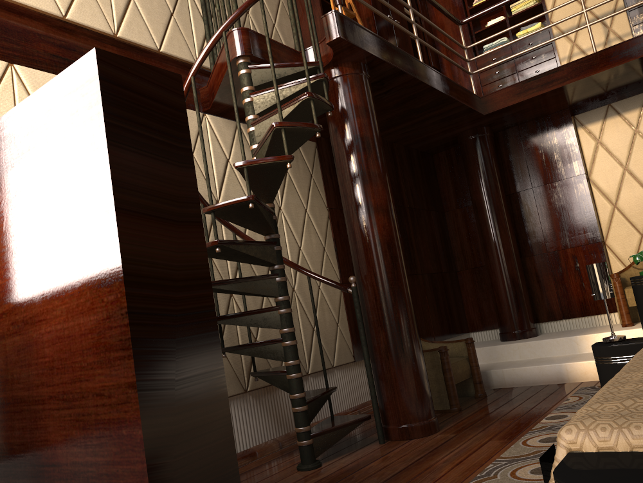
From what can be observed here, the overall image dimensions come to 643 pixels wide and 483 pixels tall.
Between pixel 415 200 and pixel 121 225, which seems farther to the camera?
pixel 415 200

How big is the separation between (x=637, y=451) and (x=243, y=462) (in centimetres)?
244

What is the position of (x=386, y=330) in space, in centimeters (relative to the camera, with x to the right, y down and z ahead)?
(37, 50, 321)

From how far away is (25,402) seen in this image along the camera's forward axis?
1779 millimetres

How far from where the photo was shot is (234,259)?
9.62 feet

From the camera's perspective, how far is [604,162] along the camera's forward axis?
4.99 m

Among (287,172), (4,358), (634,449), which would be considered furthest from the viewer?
(287,172)

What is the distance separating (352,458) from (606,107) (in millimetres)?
3854

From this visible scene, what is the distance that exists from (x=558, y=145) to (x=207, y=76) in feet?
10.4

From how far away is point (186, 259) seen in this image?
5.50 feet

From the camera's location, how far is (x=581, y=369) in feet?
13.0

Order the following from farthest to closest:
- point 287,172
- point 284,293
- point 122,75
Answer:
point 287,172
point 284,293
point 122,75

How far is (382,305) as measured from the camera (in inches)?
127

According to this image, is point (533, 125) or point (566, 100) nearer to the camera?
point (566, 100)

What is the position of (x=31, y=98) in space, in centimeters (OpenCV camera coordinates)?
(-91, -45, 179)

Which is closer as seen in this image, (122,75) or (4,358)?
(122,75)

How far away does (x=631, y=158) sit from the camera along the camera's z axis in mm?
4867

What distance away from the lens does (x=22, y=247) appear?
1804 millimetres

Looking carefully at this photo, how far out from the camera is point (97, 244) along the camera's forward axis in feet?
5.13

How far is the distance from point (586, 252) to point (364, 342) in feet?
9.07

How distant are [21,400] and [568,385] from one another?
11.3ft

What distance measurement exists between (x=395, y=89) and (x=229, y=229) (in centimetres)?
156

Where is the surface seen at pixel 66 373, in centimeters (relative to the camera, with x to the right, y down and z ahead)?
(-74, 38, 164)
